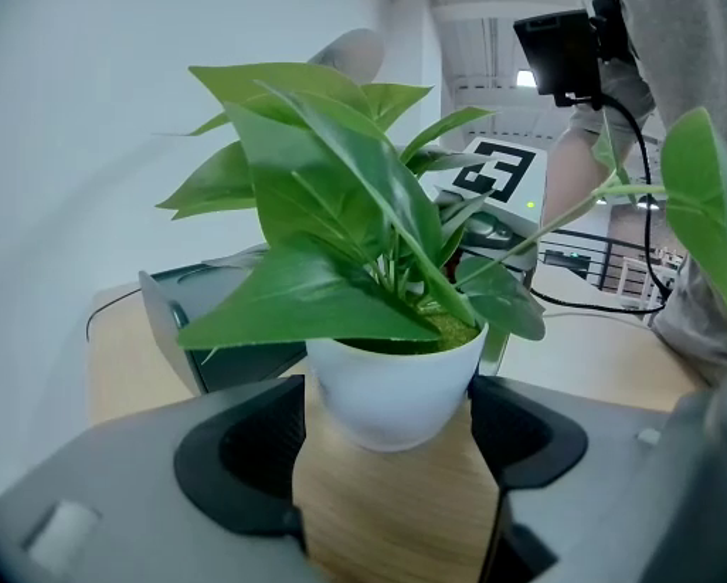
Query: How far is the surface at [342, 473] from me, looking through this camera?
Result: approx. 9.6 centimeters
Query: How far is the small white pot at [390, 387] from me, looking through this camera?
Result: approx. 8.9 centimeters
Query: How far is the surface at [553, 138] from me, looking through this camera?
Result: approx. 260.2 centimeters
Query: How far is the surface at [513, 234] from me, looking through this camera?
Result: approx. 12.6 centimeters
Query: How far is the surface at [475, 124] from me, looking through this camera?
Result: approx. 326.0 centimeters
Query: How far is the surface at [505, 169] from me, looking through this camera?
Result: approx. 12.0 centimeters
